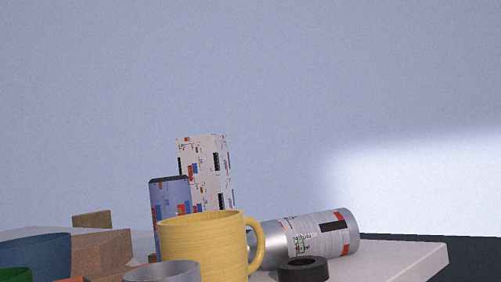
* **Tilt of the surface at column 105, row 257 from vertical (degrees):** 0
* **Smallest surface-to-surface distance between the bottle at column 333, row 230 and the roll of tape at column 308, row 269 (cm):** 0.4
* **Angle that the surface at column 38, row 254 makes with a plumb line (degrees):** 3
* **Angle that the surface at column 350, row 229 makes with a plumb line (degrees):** 14
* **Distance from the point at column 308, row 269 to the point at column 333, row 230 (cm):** 9.3
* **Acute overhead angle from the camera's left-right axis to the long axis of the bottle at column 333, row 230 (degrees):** 17
